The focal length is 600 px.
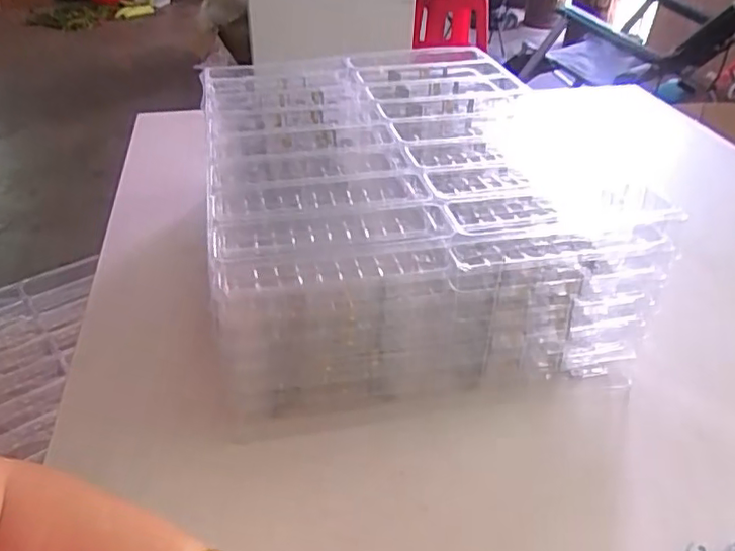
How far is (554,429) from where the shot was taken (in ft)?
1.585

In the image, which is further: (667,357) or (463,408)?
(667,357)

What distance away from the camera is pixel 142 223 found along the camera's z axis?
762mm

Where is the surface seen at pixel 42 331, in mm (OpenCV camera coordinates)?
(-484, 83, 875)

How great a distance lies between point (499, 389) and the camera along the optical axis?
1.693 ft

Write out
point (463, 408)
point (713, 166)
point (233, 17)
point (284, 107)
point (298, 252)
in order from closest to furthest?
point (298, 252)
point (463, 408)
point (284, 107)
point (713, 166)
point (233, 17)

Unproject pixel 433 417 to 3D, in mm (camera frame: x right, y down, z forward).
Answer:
(53, 115, 492)

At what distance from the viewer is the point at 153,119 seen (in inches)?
38.30

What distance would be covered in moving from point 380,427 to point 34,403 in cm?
55.2

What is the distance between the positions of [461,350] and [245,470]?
0.615 ft

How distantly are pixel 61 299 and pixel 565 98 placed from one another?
2.920ft

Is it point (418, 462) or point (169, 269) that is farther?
point (169, 269)

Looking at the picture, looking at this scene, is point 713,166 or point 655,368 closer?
point 655,368

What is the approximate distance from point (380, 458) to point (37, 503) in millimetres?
232

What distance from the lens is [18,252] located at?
6.696 feet

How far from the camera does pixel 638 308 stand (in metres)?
0.483

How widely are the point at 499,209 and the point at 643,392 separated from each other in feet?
0.656

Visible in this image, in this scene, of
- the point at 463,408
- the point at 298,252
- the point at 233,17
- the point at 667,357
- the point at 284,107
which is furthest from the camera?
the point at 233,17

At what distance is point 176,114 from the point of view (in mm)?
970

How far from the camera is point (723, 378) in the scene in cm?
53.0

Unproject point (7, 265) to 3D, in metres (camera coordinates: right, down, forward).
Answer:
(-1.241, -0.035, 2.015)

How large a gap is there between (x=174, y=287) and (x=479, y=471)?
1.150ft

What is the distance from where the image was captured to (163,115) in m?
0.977
